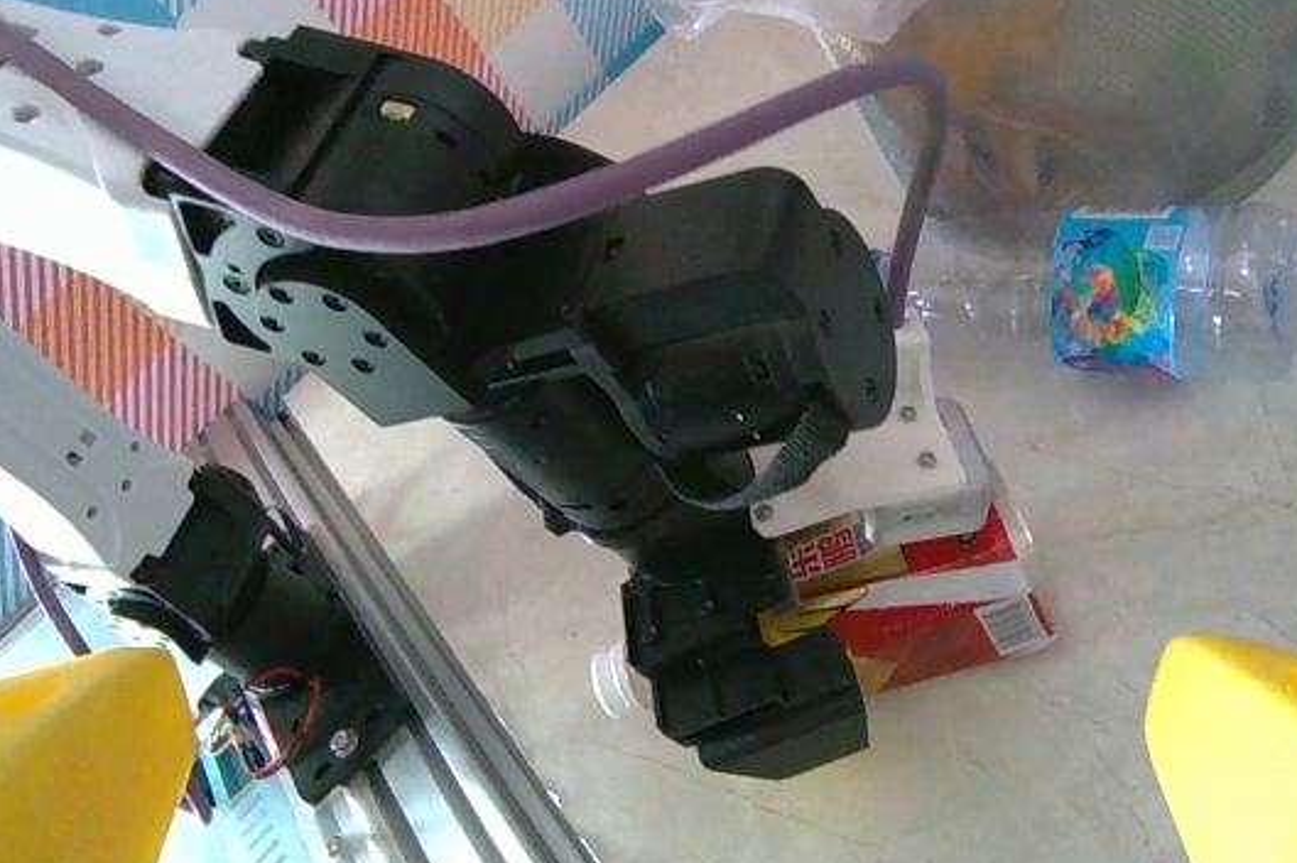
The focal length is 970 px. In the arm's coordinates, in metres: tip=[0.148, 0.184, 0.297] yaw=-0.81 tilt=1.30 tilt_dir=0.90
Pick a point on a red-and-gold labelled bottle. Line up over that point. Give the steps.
Red-and-gold labelled bottle: at (930, 606)
Going straight down, the gripper lands: below the picture
Error right in the picture ≈ -0.013 m
Error up in the picture ≈ 0.134 m
Picture right, in the arm's axes = (cos(yaw), sin(yaw)) = (cos(-0.81), sin(-0.81)) = (0.689, -0.724)
Picture up, in the arm's axes = (-sin(yaw), cos(yaw)) = (0.724, 0.689)
Move = error right · picture right + error up · picture up = -0.013 · (0.689, -0.724) + 0.134 · (0.724, 0.689) = (0.088, 0.102) m
Target = tip + move = (0.148, 0.184) + (0.088, 0.102) = (0.236, 0.286) m
Distance to move = √(0.088² + 0.102²) = 0.135 m
Lined up before the move (within 0.02 m)? 0.135 ≥ 0.02, so no
